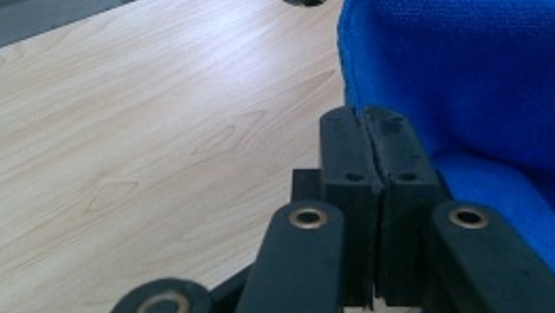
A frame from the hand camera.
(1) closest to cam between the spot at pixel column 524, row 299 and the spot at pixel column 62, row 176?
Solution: the spot at pixel column 524, row 299
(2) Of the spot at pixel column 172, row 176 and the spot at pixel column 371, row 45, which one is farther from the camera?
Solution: the spot at pixel column 172, row 176
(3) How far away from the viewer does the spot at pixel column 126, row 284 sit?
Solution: approx. 24.8 cm
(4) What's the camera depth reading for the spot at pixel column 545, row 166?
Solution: approx. 20.3 cm
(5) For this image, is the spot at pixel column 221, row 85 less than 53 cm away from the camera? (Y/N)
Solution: Y
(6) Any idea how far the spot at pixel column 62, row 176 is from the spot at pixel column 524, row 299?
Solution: approx. 28.7 cm
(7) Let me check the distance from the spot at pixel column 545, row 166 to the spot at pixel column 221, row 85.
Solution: approx. 22.8 cm
